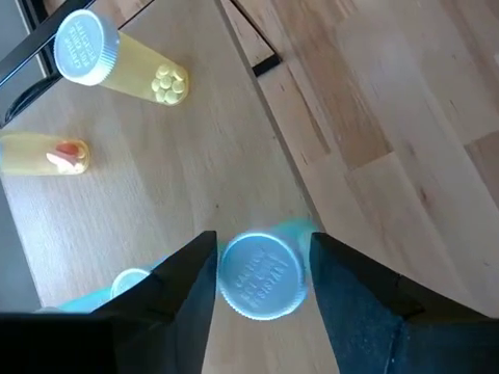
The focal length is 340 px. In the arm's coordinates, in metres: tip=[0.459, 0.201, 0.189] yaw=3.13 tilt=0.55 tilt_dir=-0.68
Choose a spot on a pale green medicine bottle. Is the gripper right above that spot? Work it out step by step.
Pale green medicine bottle: pixel (262, 275)
Where the gripper would land: (270, 248)
Offset right in the picture ≈ 0.001 m
Offset up in the picture ≈ -0.007 m
Picture right, in the arm's axes = (cos(yaw), sin(yaw)) = (cos(3.13), sin(3.13)) = (-1.000, 0.012)
Picture up, in the arm's axes = (-sin(yaw), cos(yaw)) = (-0.012, -1.000)
Move = offset right × picture right + offset up × picture up = 0.001 × (-1.000, 0.012) + (-0.007) × (-0.012, -1.000) = (-0.001, 0.007) m
Goal = tip + move = (0.459, 0.201) + (-0.001, 0.007) = (0.458, 0.208) m
Distance to move = √((-0.001)² + 0.007²) = 0.007 m
Lined up (within 0.02 m)? 0.007 < 0.02, so yes
